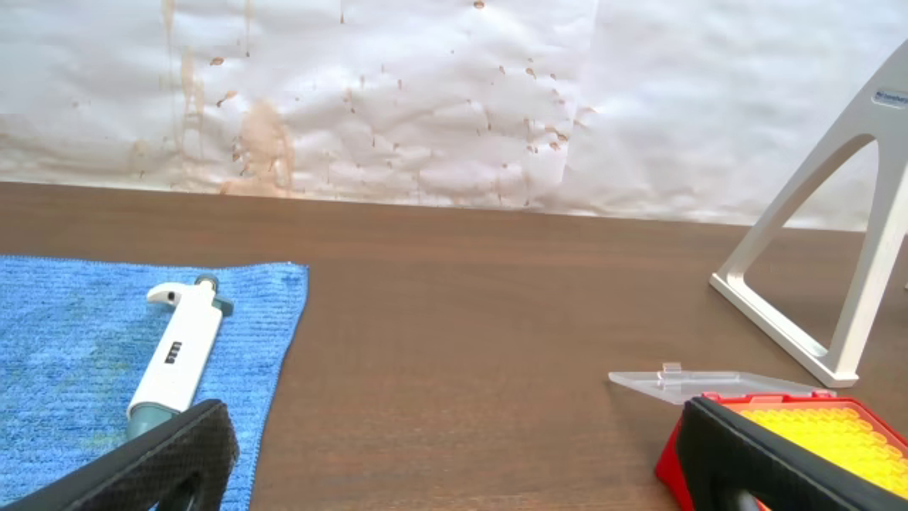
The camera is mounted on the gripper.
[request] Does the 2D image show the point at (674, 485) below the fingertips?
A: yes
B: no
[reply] A: yes
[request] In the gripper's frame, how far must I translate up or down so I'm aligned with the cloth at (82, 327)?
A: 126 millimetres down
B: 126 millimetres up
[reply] A: 126 millimetres down
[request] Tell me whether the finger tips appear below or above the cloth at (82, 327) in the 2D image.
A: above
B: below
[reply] B: below
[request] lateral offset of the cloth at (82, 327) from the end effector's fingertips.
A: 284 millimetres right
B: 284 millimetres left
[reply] B: 284 millimetres left
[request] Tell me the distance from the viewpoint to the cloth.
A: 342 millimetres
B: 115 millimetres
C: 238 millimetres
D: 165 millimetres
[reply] A: 342 millimetres
